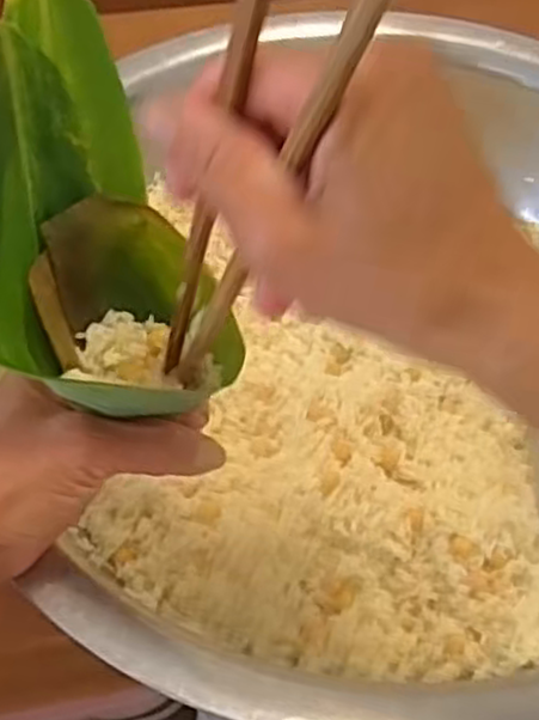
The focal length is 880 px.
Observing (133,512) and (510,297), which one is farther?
(133,512)

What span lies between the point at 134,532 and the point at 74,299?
13.9cm

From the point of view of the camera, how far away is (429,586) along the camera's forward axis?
402mm

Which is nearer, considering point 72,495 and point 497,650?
point 72,495

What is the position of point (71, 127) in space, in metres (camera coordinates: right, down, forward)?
(-0.069, -0.081, 0.301)

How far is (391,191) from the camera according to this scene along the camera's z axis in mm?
205

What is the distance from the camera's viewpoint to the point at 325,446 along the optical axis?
41.3cm

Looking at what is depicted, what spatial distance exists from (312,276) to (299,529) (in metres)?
0.21

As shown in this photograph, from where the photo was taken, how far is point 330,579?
40.4 centimetres

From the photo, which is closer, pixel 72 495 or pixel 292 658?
pixel 72 495

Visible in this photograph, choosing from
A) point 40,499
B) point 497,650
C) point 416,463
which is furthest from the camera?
point 416,463

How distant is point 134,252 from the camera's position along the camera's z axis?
318 mm

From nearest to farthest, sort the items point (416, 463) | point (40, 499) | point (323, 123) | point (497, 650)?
point (323, 123) → point (40, 499) → point (497, 650) → point (416, 463)

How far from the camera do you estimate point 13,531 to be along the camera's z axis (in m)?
0.30

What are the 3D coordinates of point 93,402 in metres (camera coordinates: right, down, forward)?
(-0.061, 0.015, 0.305)

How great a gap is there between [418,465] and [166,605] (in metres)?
0.13

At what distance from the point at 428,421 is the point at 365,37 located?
0.27 m

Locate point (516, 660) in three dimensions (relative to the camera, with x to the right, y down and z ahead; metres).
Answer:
(0.099, 0.120, 0.362)

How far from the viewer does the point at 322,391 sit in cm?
43.3

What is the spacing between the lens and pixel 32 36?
0.29 meters

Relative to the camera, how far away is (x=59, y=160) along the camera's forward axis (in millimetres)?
298

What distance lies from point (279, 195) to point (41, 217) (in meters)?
0.11

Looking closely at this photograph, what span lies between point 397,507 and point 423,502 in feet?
0.04
